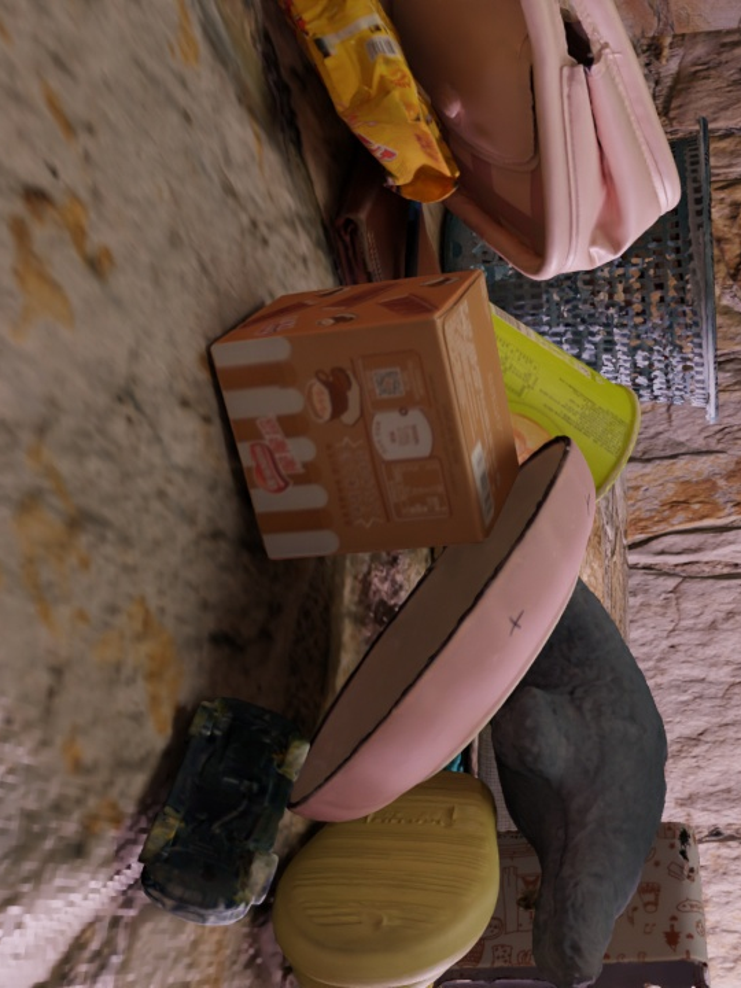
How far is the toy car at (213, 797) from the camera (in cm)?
42.6
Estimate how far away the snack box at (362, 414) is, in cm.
51.5
